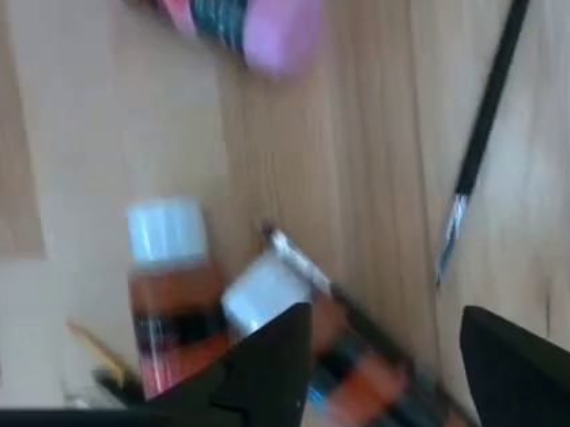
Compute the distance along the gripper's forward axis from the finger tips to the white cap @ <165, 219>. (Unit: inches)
2.1
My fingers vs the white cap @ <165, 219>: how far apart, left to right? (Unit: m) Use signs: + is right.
-0.074
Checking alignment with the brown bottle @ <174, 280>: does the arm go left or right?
left
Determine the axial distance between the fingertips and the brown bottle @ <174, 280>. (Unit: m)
0.045
